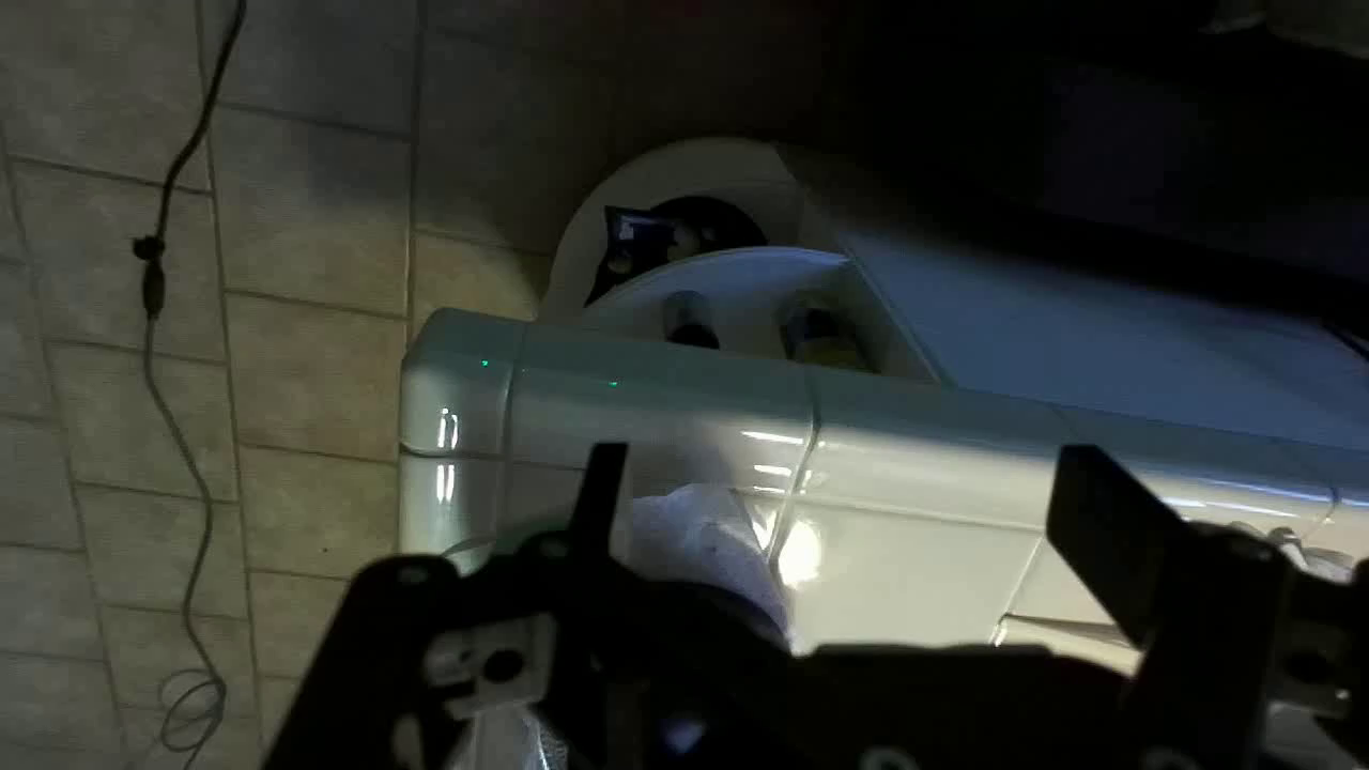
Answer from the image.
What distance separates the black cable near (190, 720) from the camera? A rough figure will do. Roughly 1827 mm
